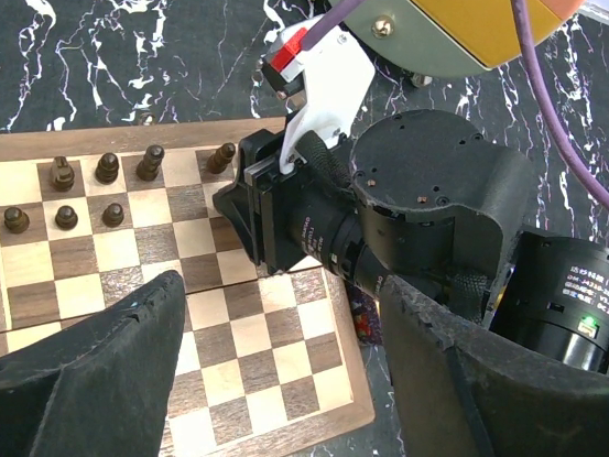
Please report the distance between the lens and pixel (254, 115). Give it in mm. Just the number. 464
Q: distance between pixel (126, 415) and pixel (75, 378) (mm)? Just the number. 27
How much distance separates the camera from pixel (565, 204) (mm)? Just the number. 632
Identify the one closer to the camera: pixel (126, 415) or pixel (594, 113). pixel (126, 415)
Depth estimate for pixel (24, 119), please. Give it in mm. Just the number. 373
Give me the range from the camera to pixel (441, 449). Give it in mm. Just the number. 92
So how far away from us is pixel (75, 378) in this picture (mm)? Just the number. 72
